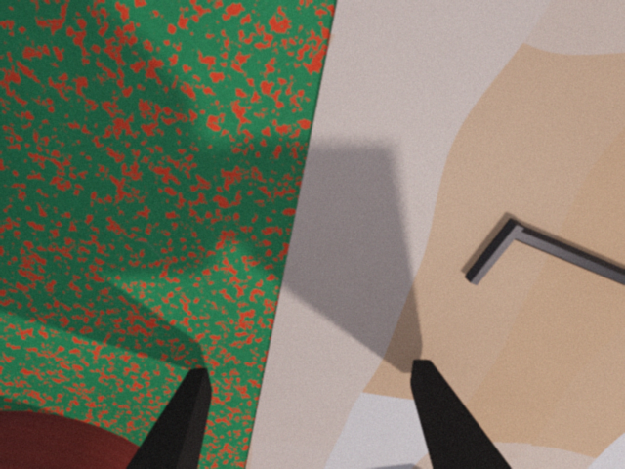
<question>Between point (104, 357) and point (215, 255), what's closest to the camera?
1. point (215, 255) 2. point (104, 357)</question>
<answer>1</answer>
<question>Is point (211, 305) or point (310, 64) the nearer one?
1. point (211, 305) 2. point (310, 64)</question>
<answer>2</answer>
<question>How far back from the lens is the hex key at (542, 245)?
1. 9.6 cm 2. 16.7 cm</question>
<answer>1</answer>
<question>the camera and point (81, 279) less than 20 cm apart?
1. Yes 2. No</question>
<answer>1</answer>
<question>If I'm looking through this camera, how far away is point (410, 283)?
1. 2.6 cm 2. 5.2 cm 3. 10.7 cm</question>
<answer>3</answer>
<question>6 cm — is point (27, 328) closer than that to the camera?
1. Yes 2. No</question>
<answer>2</answer>
